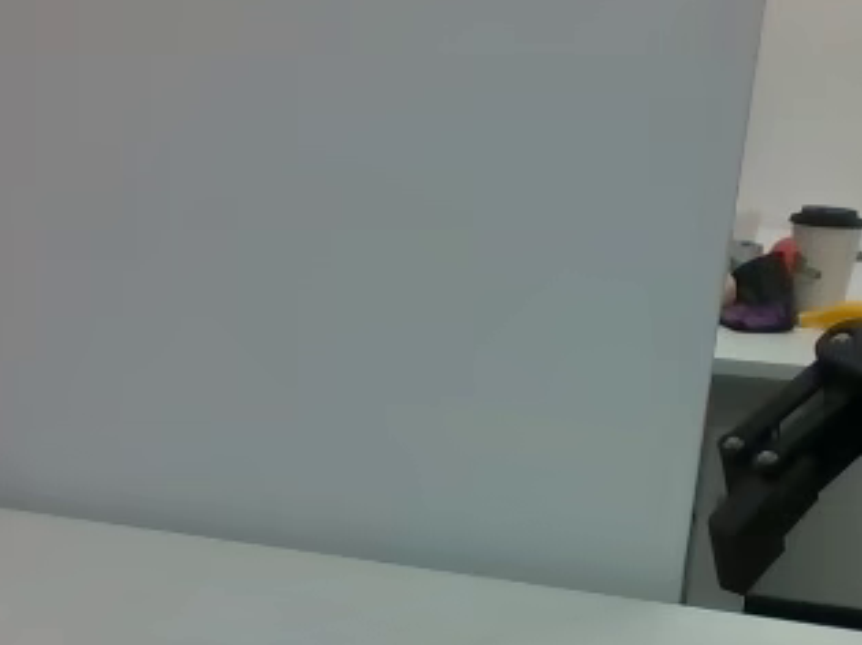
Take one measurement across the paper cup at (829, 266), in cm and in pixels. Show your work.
True size ≈ 11.5 cm
Edge pixels: (829, 206), (829, 304)
Size in the image = 304 − 206 = 98 px
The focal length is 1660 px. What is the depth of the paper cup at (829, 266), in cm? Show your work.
Depth = focal length × true size ÷ size in the image = 1660 × 11.5 ÷ 98 = 194.8 cm
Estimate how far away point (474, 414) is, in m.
0.84
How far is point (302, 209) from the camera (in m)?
0.82
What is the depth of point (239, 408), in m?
0.86
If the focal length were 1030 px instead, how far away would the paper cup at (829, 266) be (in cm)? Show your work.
Depth = focal length × true size ÷ size in the image = 1030 × 11.5 ÷ 98 = 120.9 cm
